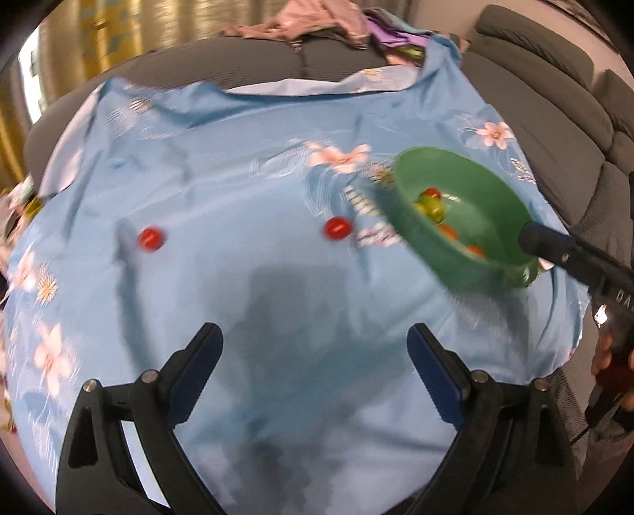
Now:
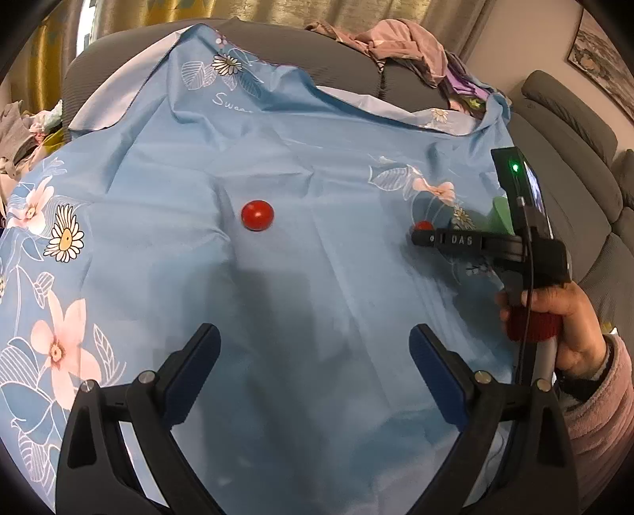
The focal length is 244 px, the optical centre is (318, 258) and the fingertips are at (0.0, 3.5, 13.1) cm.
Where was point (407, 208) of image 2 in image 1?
[301, 189]
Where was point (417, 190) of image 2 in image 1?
[309, 167]
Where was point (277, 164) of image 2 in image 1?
[168, 188]
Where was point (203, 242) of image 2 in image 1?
[109, 272]
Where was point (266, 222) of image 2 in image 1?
[157, 243]
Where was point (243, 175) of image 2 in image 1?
[143, 207]
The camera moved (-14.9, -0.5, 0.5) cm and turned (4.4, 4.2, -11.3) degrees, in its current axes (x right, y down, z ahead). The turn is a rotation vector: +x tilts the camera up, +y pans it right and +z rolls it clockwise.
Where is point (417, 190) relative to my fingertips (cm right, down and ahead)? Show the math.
Same point in image 1: (309, 167)
Lens distortion: too large to triangulate
Depth by eye ≈ 31.4 cm
Right of the camera ≈ 14.0 cm
Down from the camera ≈ -9.6 cm
From the fingertips = (right, down, depth) - fingertips = (14.0, -9.6, 31.4) - (0.0, 3.5, 13.1) = (14.0, -13.1, 18.3) cm
Between the fingers? no
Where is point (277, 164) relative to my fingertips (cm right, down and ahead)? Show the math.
Same point in image 1: (168, 188)
Lens distortion: too large to triangulate
Depth by eye ≈ 24.7 cm
Right of the camera ≈ -4.3 cm
Down from the camera ≈ -10.3 cm
From the fingertips = (right, down, depth) - fingertips = (-4.3, -10.3, 24.7) - (0.0, 3.5, 13.1) = (-4.3, -13.8, 11.6) cm
Between the fingers? no
